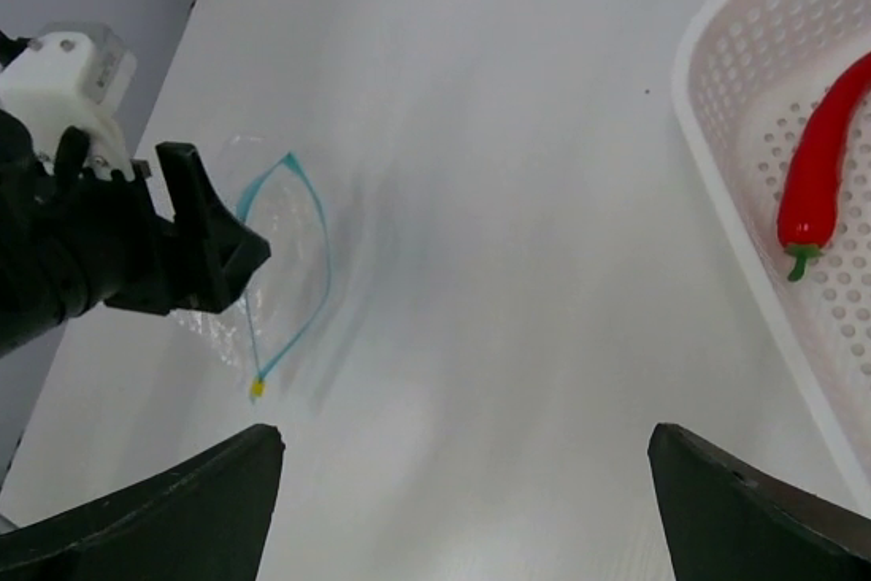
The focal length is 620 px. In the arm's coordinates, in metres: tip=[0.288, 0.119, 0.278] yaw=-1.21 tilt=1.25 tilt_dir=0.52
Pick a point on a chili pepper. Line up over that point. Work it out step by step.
Chili pepper: pixel (806, 218)
Going straight down, the gripper lands at: (666, 516)
Gap right in the picture ≈ 0.101 m
Gap up in the picture ≈ 0.157 m
Picture right, in the arm's axes = (cos(yaw), sin(yaw)) = (cos(-1.21), sin(-1.21)) = (0.353, -0.936)
Picture up, in the arm's axes = (-sin(yaw), cos(yaw)) = (0.936, 0.353)
Move = gap right · picture right + gap up · picture up = 0.101 · (0.353, -0.936) + 0.157 · (0.936, 0.353) = (0.183, -0.039) m
Target = tip + move = (0.288, 0.119) + (0.183, -0.039) = (0.471, 0.080) m
Distance to move = √(0.183² + (-0.039)²) = 0.187 m
Lined up to begin with (within 0.02 m)? 0.187 ≥ 0.02, so no
